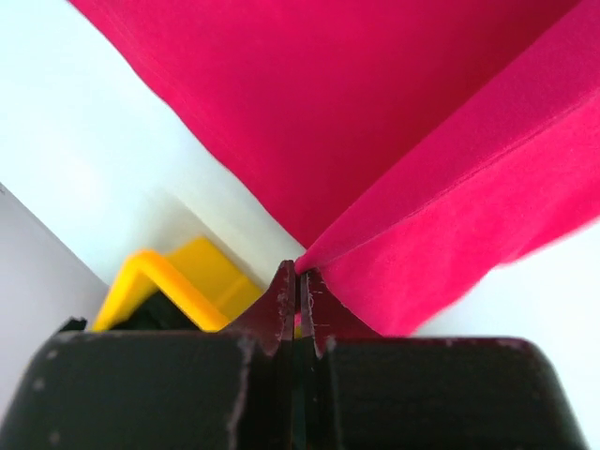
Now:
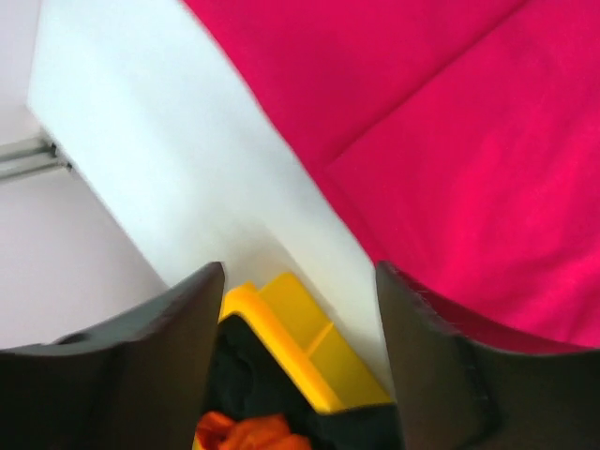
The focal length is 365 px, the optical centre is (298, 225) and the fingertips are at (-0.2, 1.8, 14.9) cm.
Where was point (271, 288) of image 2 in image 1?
[182, 252]
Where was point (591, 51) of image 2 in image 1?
out of view
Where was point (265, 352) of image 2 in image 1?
[170, 303]
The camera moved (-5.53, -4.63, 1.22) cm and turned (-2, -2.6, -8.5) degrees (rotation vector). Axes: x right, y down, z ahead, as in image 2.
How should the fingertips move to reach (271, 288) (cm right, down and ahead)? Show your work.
In image 1: (182, 252)
Lens distortion: small
Without the rotation = (182, 252) rotated by (2, 2.6, 8.5) degrees = (198, 223)
Shift in x = 198 - 271 = -73 px
Pixels from centre = 198 - 298 = -100 px
Depth = (focal length × move right - pixels from centre × move ahead) / shift = (365 × (-5.53) - (-100) × 1.22) / (-73) = (-2018.45 - (-122)) / (-73) = -1896.45 / (-73) = 26.0 cm
Right of the camera = (x - centre x) × depth / focal length = (271 - 298) × 26.0 / 365 = -1.9 cm
Down from the camera = (y - centre y) × depth / focal length = (288 - 225) × 26.0 / 365 = 4.5 cm
Offset = (right, down, depth) - fingertips = (-1.9, 4.5, 26.0) - (-0.2, 1.8, 14.9) = (-1.7, 2.7, 11.1) cm
Between the fingers? no
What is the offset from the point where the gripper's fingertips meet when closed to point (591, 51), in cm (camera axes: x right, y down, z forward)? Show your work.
In image 1: out of view, so can't triangulate
Depth by eye ≈ 14.3 cm
Right of the camera ≈ 11.7 cm
Down from the camera ≈ -6.9 cm
Offset = (right, down, depth) - fingertips = (11.7, -6.9, 14.3) - (-0.2, 1.8, 14.9) = (11.9, -8.7, -0.6) cm
Between the fingers? no
